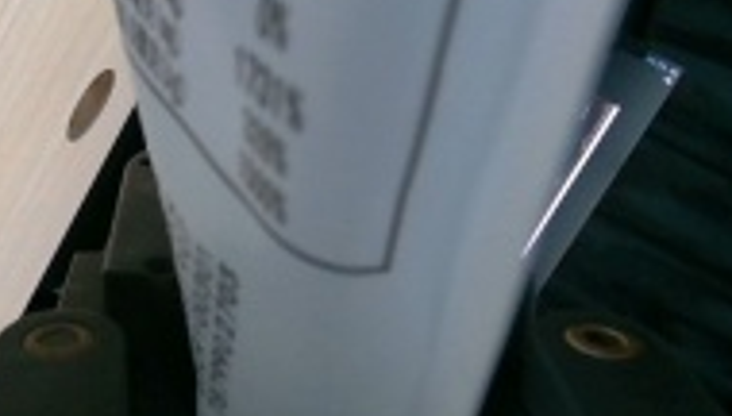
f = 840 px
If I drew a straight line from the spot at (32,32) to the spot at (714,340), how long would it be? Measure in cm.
186.3 cm.
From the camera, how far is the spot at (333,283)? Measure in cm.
6.2 cm.
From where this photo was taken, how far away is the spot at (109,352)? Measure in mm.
70 mm.
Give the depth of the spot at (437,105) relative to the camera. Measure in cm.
5.1 cm.
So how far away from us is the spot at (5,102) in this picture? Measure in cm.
36.1 cm.
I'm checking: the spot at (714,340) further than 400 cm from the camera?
No.
